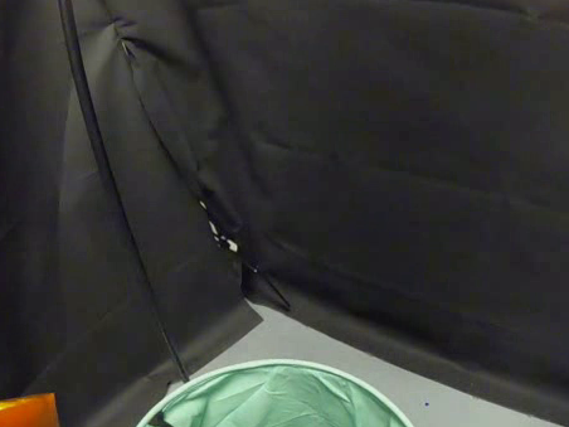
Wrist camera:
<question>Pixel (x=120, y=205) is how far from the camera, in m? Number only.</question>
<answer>0.68</answer>
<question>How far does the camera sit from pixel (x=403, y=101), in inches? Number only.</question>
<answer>27</answer>
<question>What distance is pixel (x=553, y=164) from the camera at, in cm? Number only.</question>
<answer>57</answer>
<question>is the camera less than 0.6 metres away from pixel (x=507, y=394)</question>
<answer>No</answer>
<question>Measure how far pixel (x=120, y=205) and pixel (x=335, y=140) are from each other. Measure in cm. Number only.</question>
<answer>44</answer>
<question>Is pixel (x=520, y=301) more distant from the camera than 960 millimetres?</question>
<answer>No</answer>
